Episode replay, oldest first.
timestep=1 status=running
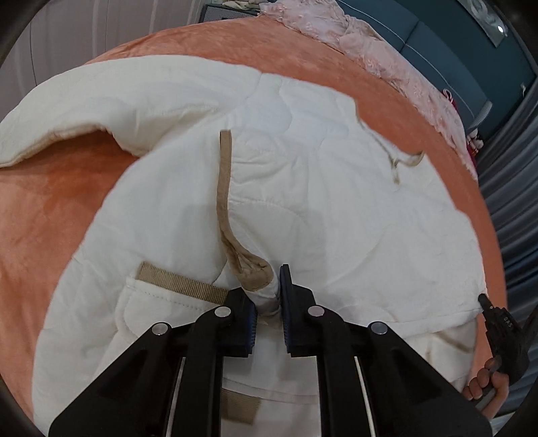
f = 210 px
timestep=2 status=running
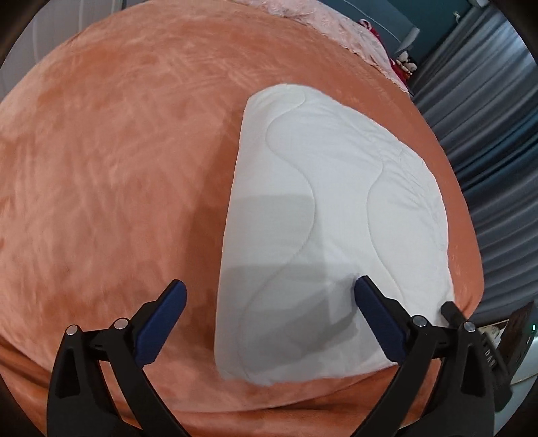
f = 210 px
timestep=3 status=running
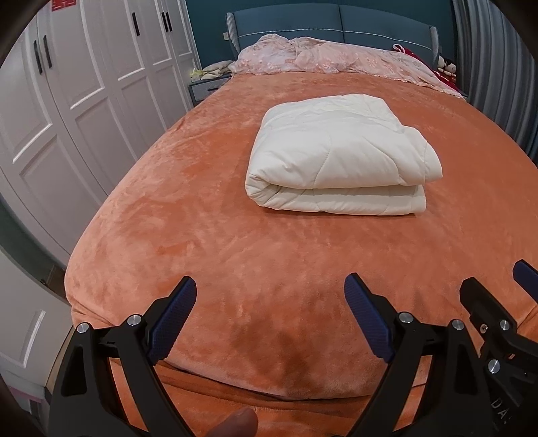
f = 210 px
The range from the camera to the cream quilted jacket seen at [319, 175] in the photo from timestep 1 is 173 mm.
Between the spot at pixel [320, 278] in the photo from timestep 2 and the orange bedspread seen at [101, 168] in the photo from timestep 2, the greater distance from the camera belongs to the orange bedspread seen at [101, 168] in the photo from timestep 2.
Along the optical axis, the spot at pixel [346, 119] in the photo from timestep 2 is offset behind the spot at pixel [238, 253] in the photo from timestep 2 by 77 mm.
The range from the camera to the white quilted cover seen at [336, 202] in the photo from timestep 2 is 133 mm.
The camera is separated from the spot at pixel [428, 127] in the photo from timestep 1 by 691 mm.
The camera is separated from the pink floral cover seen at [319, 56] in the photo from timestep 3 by 1021 mm.
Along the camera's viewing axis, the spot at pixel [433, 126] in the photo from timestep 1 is 824 mm out.
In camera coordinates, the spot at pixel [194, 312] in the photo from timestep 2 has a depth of 140 mm.
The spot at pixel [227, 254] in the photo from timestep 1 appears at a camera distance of 107 mm.
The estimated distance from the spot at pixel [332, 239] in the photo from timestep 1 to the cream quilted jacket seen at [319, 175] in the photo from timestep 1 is 59 mm.
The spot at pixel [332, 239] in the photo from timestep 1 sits 148 mm from the camera.
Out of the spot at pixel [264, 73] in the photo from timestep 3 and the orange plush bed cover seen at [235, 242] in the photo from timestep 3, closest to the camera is the orange plush bed cover seen at [235, 242] in the photo from timestep 3.
